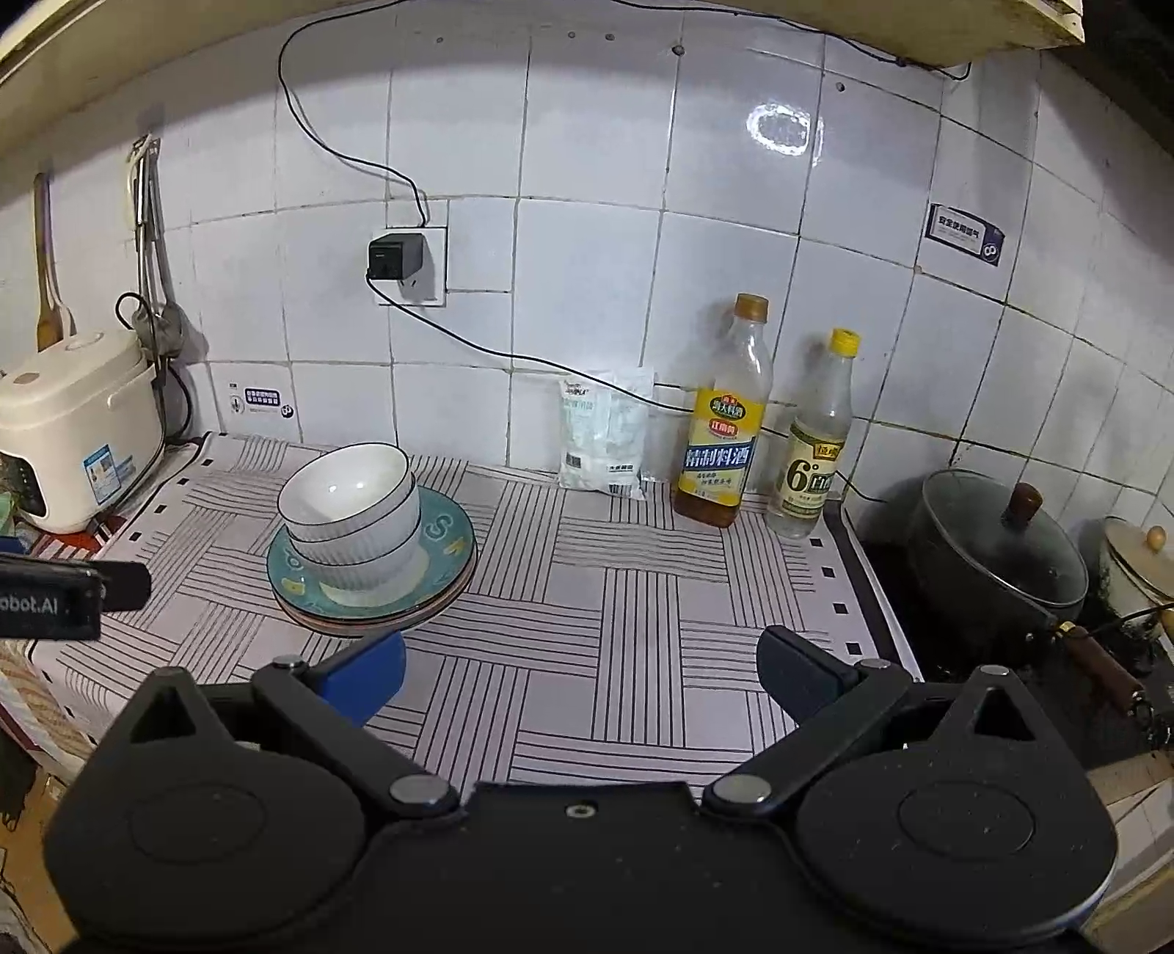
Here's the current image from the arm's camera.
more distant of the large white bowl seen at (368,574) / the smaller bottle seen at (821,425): smaller bottle
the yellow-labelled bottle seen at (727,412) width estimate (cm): 7.3
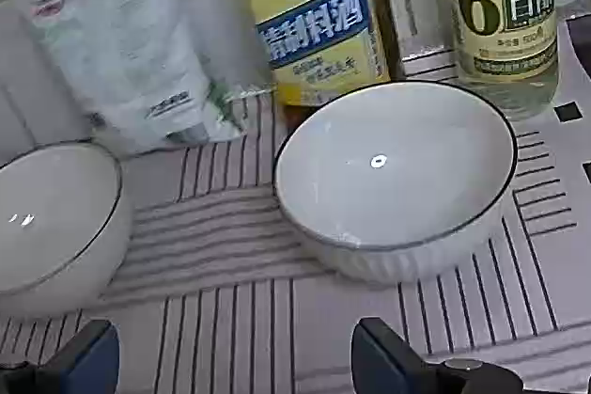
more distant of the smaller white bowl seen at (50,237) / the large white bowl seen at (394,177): smaller white bowl
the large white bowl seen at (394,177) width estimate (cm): 11.9
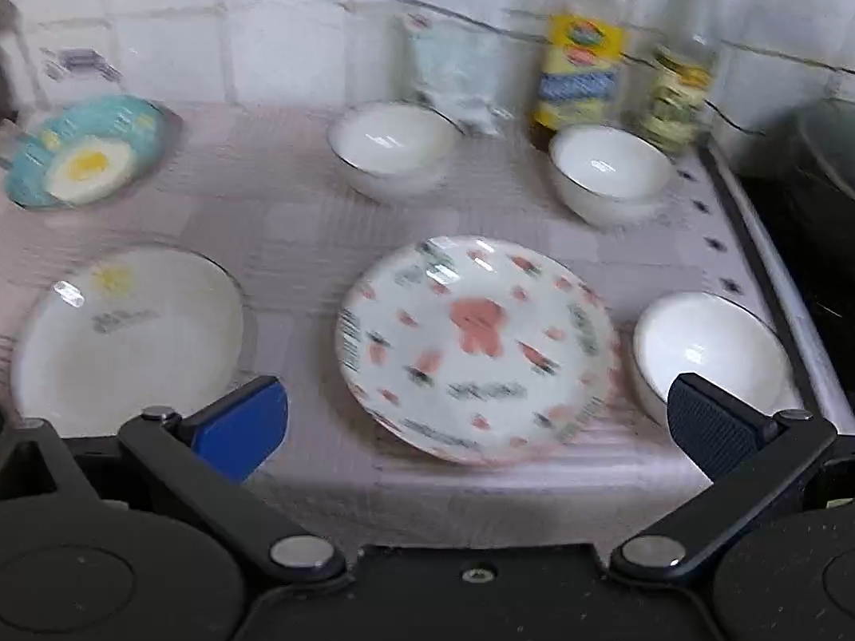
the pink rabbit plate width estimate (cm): 20.0
